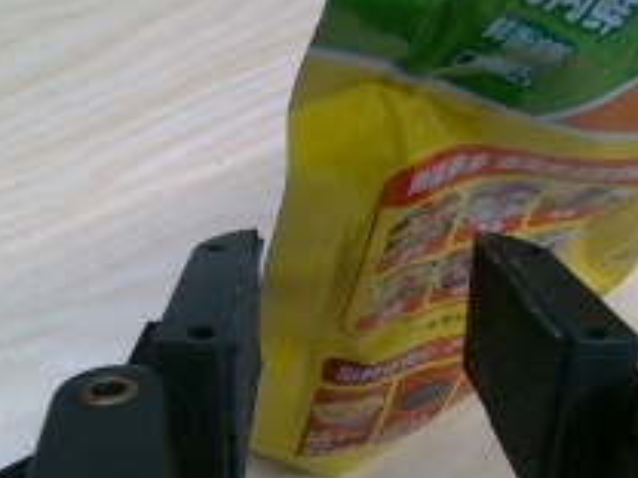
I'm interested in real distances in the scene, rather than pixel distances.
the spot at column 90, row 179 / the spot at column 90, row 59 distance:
5.8 cm.
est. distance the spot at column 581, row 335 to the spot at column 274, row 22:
22.9 cm.
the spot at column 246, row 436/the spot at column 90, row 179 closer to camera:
The spot at column 246, row 436.
